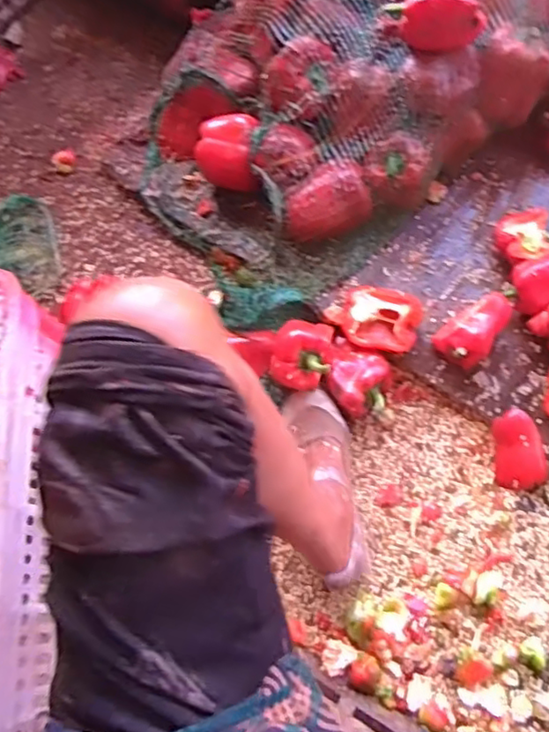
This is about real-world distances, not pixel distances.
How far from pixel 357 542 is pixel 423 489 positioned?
4.62 inches

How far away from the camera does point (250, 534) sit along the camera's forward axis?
1.514 ft

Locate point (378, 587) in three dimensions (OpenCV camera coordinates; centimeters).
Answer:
(13.4, 26.2, 73.7)

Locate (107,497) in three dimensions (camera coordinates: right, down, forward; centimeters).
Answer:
(-9.2, 7.7, 40.2)

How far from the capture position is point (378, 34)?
793 mm

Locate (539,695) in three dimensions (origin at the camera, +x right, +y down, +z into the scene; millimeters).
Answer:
(304, 368, 661)

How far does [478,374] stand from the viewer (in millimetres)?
777

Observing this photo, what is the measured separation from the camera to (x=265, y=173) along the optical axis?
33.54 inches

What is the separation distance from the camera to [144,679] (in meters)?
0.419

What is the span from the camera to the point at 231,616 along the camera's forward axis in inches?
17.51

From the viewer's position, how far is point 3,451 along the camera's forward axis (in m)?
0.567

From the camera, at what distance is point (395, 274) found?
0.853 meters

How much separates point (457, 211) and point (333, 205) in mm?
192

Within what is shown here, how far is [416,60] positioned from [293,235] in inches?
11.19

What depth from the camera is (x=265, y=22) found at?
0.853 metres
